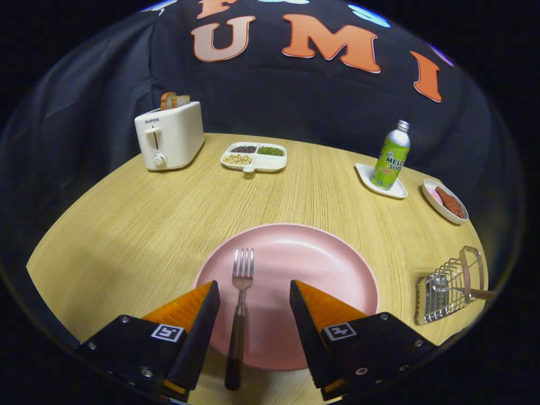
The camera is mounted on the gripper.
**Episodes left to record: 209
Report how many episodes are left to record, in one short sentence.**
There are 209 episodes left to record.

**For this image, determine the depth of the round pink plate at (317,264). I need it in centimeters. Tell me briefly.**
21.3 centimeters, roughly.

**The round pink plate at (317,264) is how far from the spot at (196,184) (centimeters)? Tell me briefly.**
Somewhere around 28.1 centimeters.

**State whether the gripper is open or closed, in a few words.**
The gripper is open.

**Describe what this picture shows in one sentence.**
A gripper is held over a wooden table with a pink plate and a fork, with a white toaster, a divided food tray, a green bottle, a small dish of food and a wire basket around them, in front of a dark cloth with large letters on it.

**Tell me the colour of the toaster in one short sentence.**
The toaster is white.

